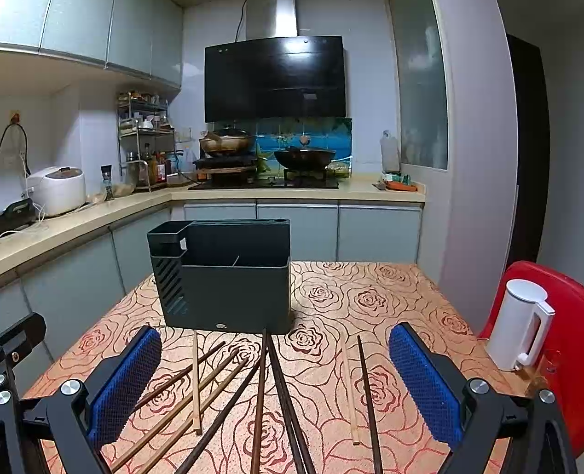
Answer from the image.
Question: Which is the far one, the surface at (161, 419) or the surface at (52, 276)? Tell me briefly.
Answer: The surface at (52, 276) lies farther out.

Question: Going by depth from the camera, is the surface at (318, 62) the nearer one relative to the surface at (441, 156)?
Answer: Nope

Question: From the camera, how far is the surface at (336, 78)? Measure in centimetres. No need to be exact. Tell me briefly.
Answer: The camera is 144cm from the surface at (336, 78).

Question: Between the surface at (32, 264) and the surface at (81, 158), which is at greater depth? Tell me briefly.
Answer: The surface at (81, 158), it's more distant.

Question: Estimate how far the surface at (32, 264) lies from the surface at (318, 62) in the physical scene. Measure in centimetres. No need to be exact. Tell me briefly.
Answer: ~165cm

